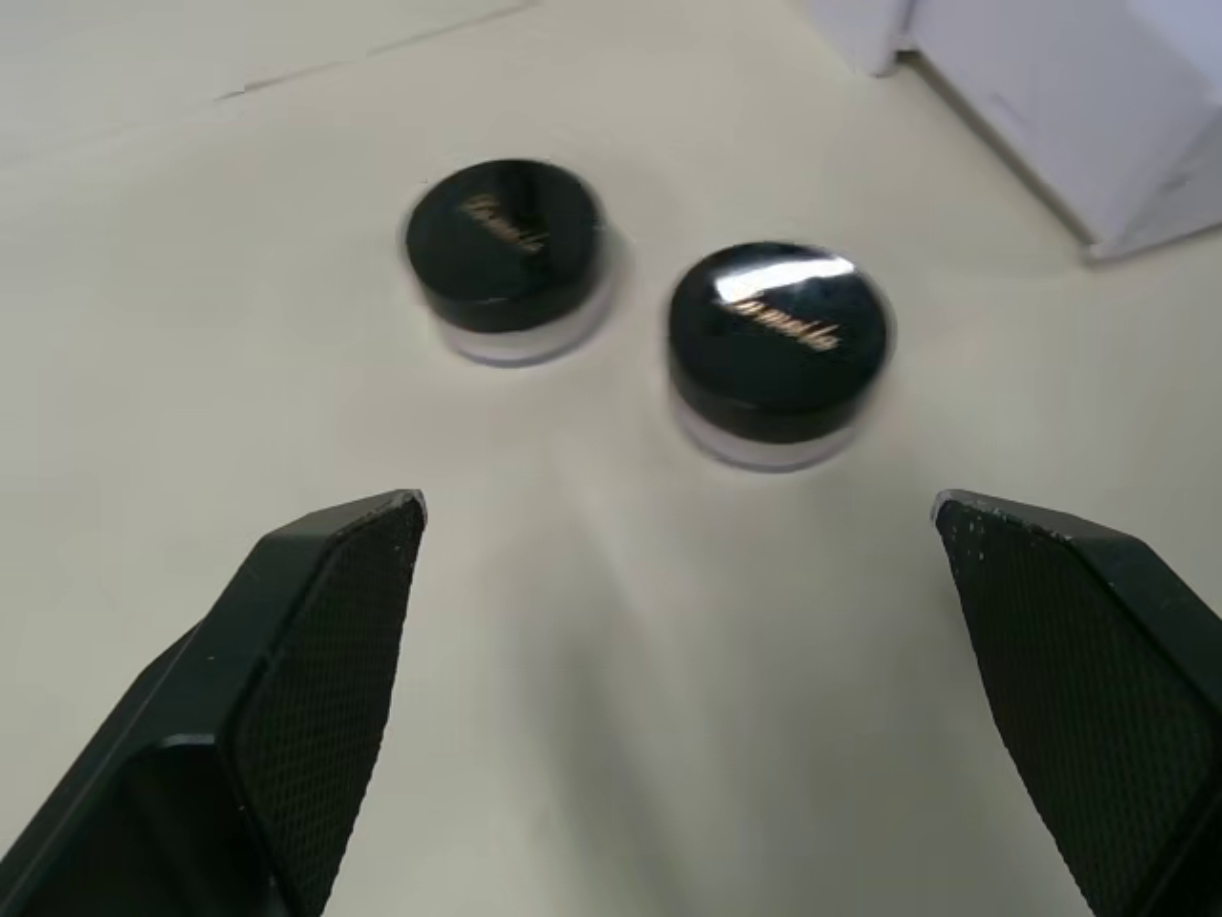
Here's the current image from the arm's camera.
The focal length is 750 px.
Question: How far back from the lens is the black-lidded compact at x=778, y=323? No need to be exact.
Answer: In camera coordinates, the black-lidded compact at x=778, y=323 has a depth of 17 cm.

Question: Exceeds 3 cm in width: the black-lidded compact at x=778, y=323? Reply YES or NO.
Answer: YES

